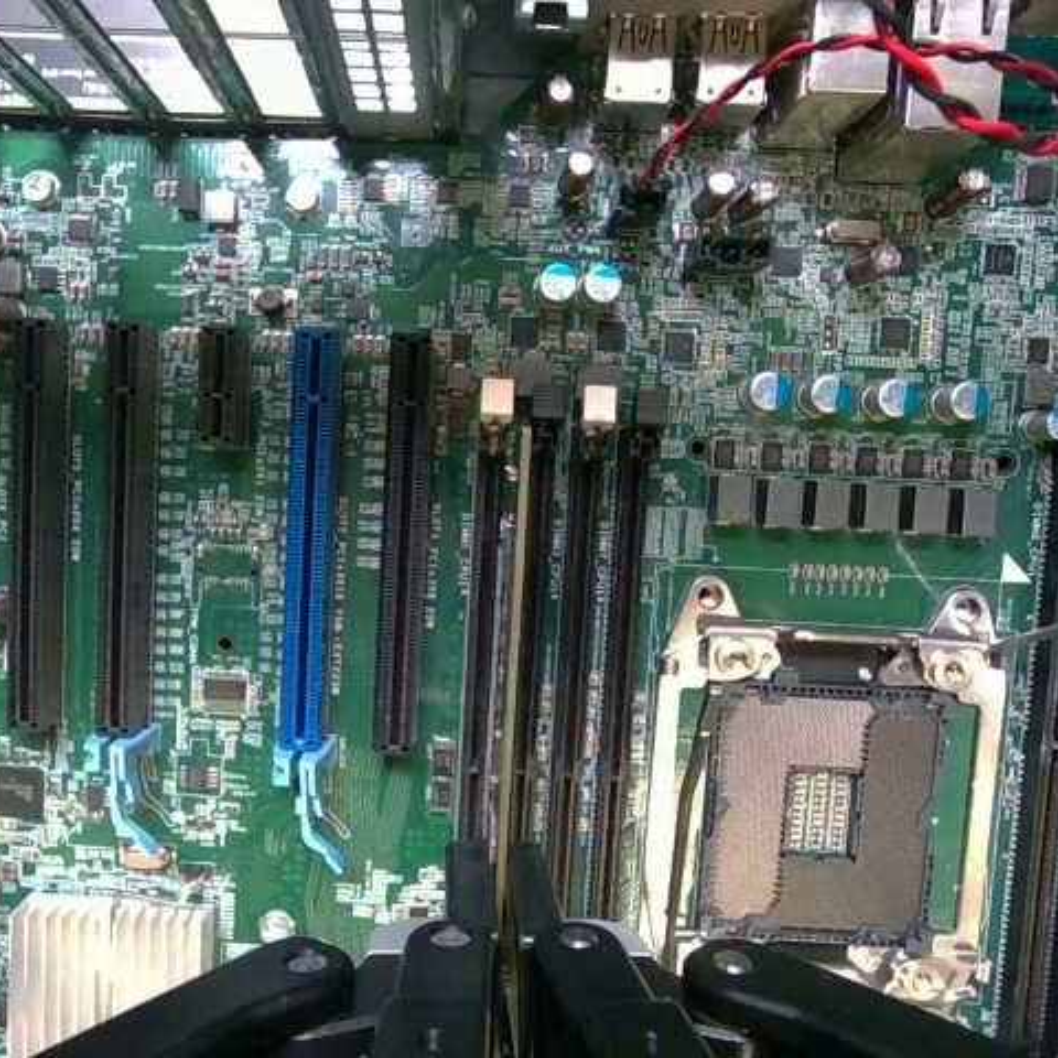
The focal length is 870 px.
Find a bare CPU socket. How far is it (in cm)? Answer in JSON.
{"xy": [825, 805], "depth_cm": 19.4}
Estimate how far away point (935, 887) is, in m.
0.195
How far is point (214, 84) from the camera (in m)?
0.168
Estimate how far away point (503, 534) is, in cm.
19.3
